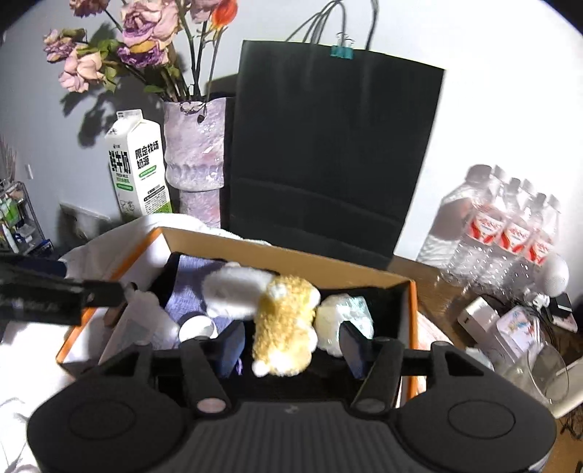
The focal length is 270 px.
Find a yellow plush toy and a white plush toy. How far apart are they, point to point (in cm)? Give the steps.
Yellow plush toy: at (284, 313), depth ≈ 23.9 cm
White plush toy: at (237, 287), depth ≈ 25.6 cm
Gap in the image plane ≈ 5.0 cm
Depth gap = 25.6 - 23.9 = 1.7 cm
Straight-line distance = sqrt(gap in the image plane^2 + depth gap^2) = sqrt(5.0^2 + 1.7^2) = 5.3 cm
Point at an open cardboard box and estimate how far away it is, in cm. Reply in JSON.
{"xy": [364, 271], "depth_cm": 28.4}
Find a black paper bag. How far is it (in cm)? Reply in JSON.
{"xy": [328, 153], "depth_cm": 31.0}
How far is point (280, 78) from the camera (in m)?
0.275
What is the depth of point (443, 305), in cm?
39.4
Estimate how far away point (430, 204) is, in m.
0.402
